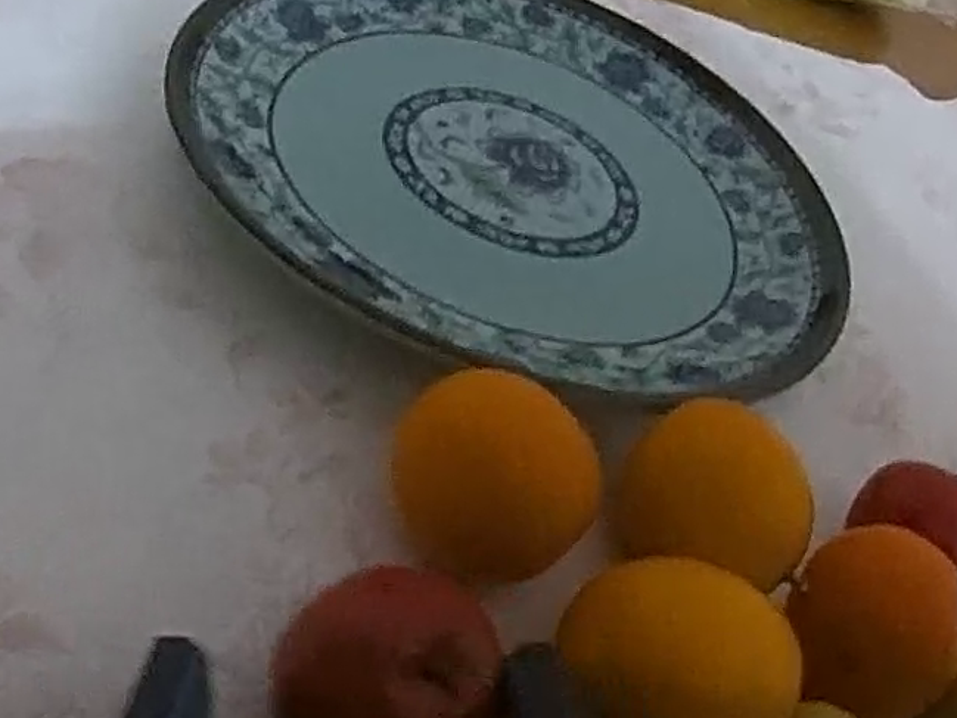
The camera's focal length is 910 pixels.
Is the width of the orange seen at (494,473) larger than 10mm? Yes.
Using the blue-patterned plate seen at (510,174) as the anchor, which vertical direction in the image is the orange seen at (494,473)? Answer up or down. down
versus the orange seen at (494,473), is the blue-patterned plate seen at (510,174) farther or closer in camera depth? farther
